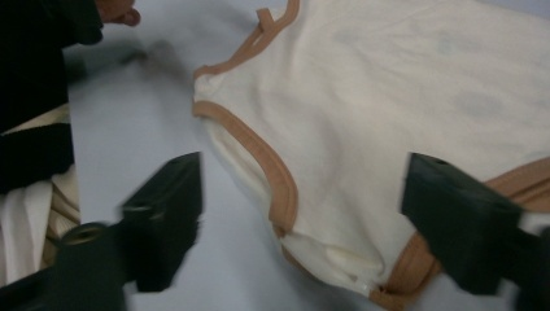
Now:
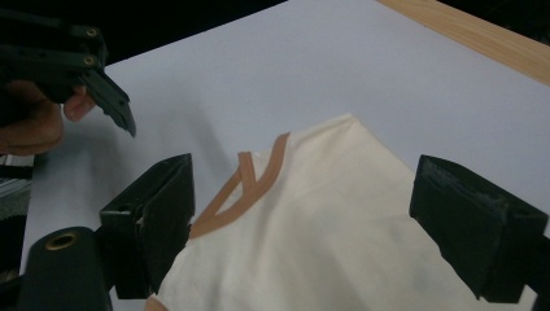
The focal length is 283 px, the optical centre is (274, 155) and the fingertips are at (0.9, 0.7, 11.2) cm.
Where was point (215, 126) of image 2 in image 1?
[231, 2]
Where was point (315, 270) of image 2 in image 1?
[344, 62]
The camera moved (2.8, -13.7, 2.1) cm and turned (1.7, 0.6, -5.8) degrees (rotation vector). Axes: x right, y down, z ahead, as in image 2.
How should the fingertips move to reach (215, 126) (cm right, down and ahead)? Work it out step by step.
In image 1: (231, 2)
Lens distortion: small
With the camera's turn undone = (231, 2) rotated by (-1.7, -0.6, 5.8) degrees = (244, 9)
Shift in y = 9 − 126 = -117 px
Pixels from centre = 9 − 155 = -146 px
Depth = (focal length × move down − pixels from centre × move ahead) ÷ shift = (283 × (-13.7) − (-146) × 2.1) ÷ (-117) = (-3877.1 − (-306.6)) ÷ (-117) = -3570.5 ÷ (-117) = 30.5 cm
Right of the camera = (x − centre x) × depth ÷ focal length = (215 − 274) × 30.5 ÷ 283 = -6.4 cm
Down from the camera = (y − centre y) × depth ÷ focal length = (126 − 155) × 30.5 ÷ 283 = -3.1 cm
Offset = (right, down, depth) − fingertips = (-6.4, -3.1, 30.5) − (0.9, 0.7, 11.2) = (-7.3, -3.8, 19.3) cm
Between the fingers? no
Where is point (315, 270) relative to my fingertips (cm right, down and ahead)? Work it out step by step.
In image 1: (344, 62)
Lens distortion: small
With the camera's turn undone = (344, 62) rotated by (-1.7, -0.6, 5.8) degrees = (349, 79)
Shift in y = 79 − 270 = -191 px
Pixels from centre = 79 − 155 = -76 px
Depth = (focal length × move down − pixels from centre × move ahead) ÷ shift = (283 × (-13.7) − (-76) × 2.1) ÷ (-191) = (-3877.1 − (-159.6)) ÷ (-191) = -3717.5 ÷ (-191) = 19.5 cm
Right of the camera = (x − centre x) × depth ÷ focal length = (315 − 274) × 19.5 ÷ 283 = 2.8 cm
Down from the camera = (y − centre y) × depth ÷ focal length = (270 − 155) × 19.5 ÷ 283 = 7.9 cm
Offset = (right, down, depth) − fingertips = (2.8, 7.9, 19.5) − (0.9, 0.7, 11.2) = (1.9, 7.2, 8.3) cm
Between the fingers? no
